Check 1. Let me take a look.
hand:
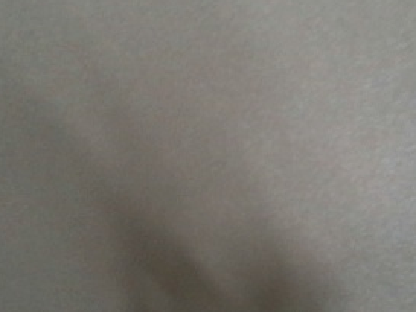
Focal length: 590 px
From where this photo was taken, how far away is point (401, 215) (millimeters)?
140 mm
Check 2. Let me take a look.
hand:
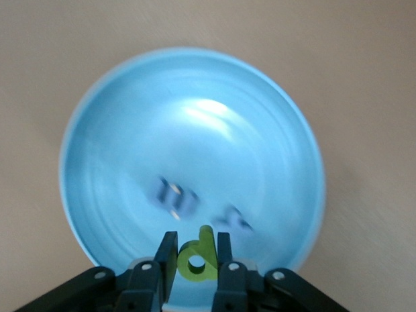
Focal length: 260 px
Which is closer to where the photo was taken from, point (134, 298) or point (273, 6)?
Point (134, 298)
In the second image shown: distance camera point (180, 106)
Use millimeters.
206 mm
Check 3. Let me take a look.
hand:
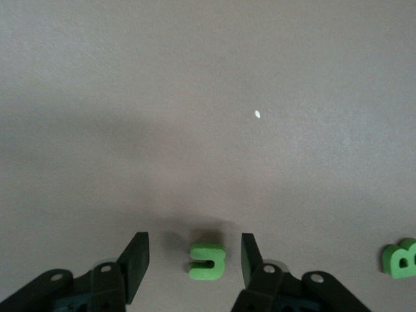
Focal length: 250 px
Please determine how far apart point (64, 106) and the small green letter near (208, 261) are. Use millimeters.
138 mm
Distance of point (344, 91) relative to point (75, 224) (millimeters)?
200 mm
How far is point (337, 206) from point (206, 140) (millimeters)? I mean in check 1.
35 mm
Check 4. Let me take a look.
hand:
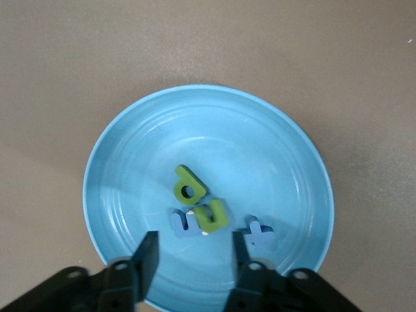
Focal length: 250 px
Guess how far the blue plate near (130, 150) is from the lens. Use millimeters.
210 mm
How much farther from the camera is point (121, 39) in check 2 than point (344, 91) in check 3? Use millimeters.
45 mm
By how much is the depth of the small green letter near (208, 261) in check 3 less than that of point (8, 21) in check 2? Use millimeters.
51 mm
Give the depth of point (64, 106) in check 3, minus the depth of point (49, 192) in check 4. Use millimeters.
-86 mm
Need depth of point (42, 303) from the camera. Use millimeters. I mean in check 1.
148 mm
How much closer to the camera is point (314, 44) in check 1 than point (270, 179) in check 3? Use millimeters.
37 mm
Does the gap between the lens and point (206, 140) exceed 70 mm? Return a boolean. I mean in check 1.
True
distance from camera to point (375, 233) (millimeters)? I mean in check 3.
180 mm
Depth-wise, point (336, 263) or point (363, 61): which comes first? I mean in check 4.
Point (363, 61)
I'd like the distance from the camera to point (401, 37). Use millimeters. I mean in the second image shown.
183 mm
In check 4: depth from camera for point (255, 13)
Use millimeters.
186 mm
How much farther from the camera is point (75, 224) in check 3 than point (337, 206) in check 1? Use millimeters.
26 mm
